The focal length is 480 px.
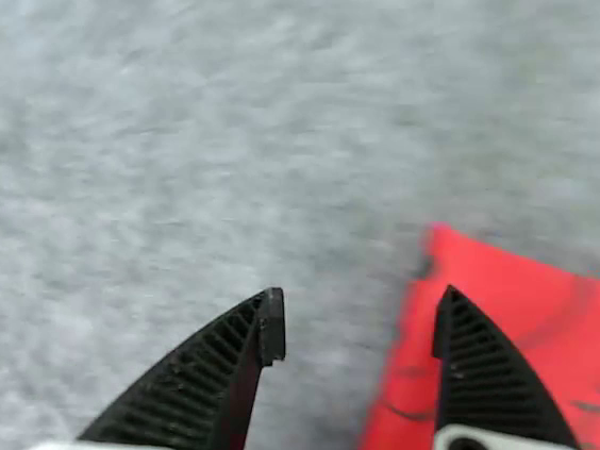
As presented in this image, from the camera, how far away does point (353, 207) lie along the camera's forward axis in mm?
160

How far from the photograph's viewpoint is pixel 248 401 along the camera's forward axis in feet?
0.35

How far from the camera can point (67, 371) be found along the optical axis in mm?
148

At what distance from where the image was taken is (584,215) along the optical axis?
16.2 centimetres

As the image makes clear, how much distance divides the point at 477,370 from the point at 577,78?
110 mm

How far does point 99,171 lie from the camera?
15.3 cm

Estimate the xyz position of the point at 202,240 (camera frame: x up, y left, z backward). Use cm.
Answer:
(-0.5, 3.1, -15.5)

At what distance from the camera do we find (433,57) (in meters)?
0.16

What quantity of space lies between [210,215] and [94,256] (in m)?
0.04

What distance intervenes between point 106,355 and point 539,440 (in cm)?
12.1

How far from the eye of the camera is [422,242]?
0.16 m

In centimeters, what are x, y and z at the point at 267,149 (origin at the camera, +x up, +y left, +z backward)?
(2.5, 1.1, -15.9)

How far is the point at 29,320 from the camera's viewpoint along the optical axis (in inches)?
5.83

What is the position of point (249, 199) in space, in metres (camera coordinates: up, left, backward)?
(0.008, 0.016, -0.157)

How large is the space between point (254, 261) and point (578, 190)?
109 mm

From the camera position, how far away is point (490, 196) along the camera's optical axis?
162mm
